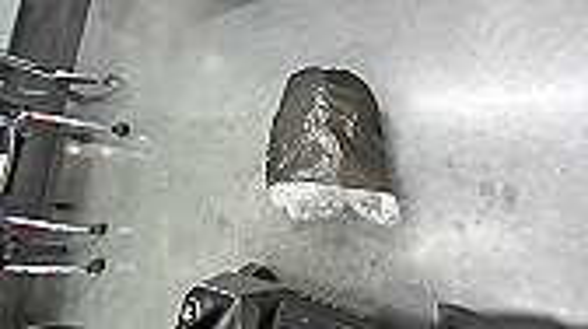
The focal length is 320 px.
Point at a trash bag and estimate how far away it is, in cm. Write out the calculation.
Location: (327, 173)
Edge pixels: (332, 71), (332, 215)
Size in pixels = 215 - 71 = 144 px
True size: about 32.1 cm
Distance = focal length * true size / size in pixels = 320 * 32.1 / 144 = 71.3 cm
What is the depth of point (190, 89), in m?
1.37
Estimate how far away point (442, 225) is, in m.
0.70
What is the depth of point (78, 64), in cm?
225.1
